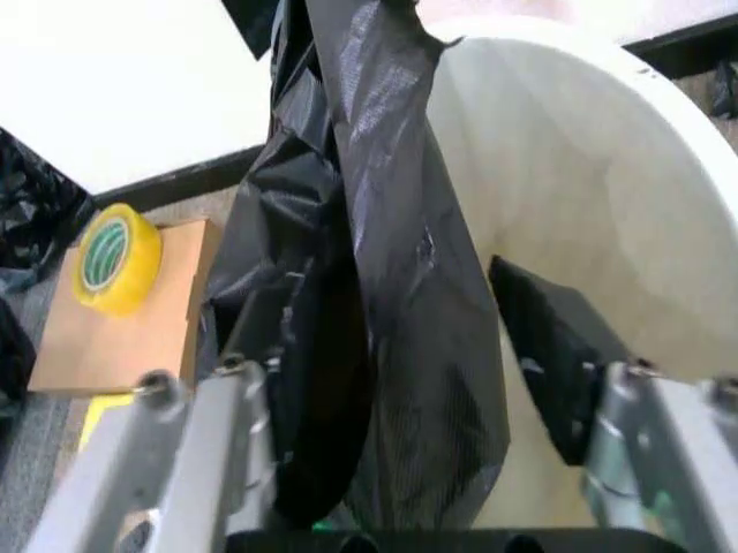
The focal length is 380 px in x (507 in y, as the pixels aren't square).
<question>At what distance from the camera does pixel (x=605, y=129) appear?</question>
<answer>Estimated at 20.2 cm.</answer>
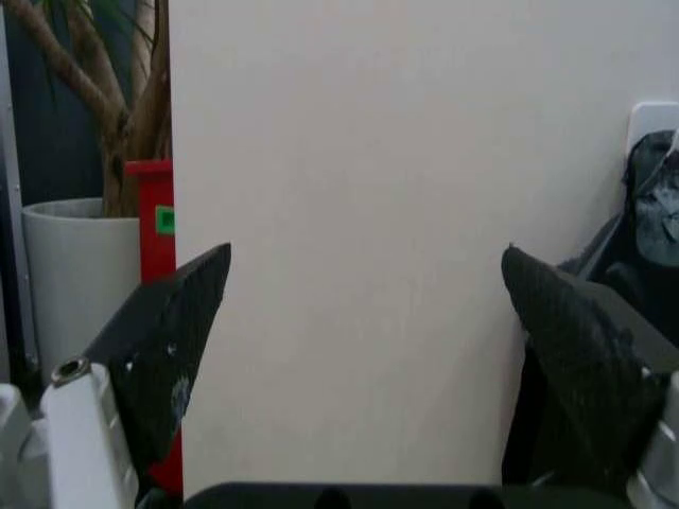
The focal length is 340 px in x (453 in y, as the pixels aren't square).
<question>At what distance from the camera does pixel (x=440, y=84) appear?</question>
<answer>Estimated at 42.3 cm.</answer>
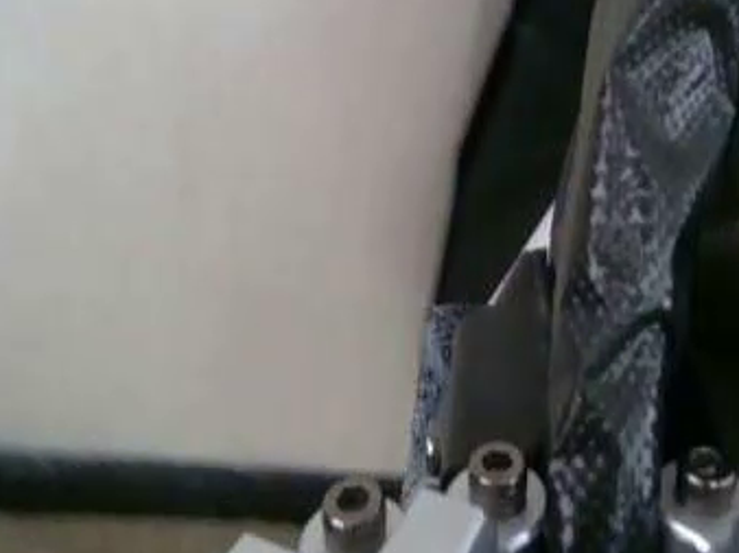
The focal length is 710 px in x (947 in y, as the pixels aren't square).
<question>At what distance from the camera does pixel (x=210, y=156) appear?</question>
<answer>Estimated at 38.0 cm.</answer>
